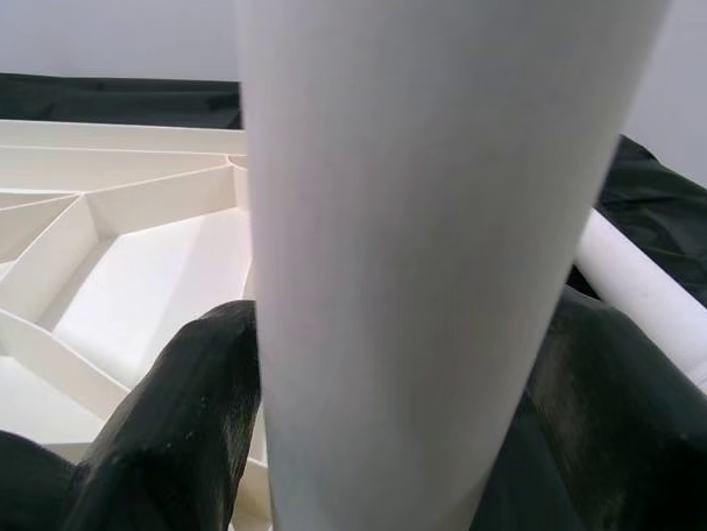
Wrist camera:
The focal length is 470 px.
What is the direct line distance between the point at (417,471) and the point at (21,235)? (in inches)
12.1

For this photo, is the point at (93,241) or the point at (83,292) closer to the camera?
point at (83,292)

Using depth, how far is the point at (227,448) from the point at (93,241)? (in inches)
11.2

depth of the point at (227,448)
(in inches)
2.6

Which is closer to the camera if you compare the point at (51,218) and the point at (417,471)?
point at (417,471)

